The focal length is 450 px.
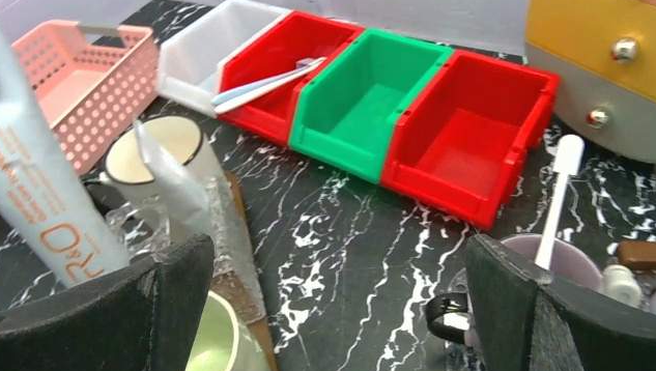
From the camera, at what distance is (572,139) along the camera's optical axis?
0.301 meters

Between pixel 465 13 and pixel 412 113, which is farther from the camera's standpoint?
pixel 465 13

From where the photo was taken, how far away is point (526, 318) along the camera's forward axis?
93 mm

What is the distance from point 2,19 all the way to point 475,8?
2.281 ft

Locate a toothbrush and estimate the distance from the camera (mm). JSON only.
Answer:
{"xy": [558, 192], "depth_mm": 308}

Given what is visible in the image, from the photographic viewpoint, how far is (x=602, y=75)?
40.9 cm

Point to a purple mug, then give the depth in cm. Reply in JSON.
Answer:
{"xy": [575, 263], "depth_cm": 30.4}

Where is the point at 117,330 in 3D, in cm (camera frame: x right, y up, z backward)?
(-4.2, -2.9, -9.2)

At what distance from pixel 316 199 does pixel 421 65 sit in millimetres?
210

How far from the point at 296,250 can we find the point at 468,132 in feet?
0.806

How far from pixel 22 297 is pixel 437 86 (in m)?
0.483

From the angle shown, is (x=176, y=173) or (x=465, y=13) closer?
(x=176, y=173)

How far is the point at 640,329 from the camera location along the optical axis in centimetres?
6.5

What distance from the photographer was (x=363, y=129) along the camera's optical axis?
1.827 feet

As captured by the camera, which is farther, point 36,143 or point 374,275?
point 374,275

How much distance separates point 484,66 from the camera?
0.488 m

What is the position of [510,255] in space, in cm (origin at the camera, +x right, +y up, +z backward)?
(4.8, -1.8, -11.5)

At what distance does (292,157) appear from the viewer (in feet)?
1.797

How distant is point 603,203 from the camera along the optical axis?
430mm
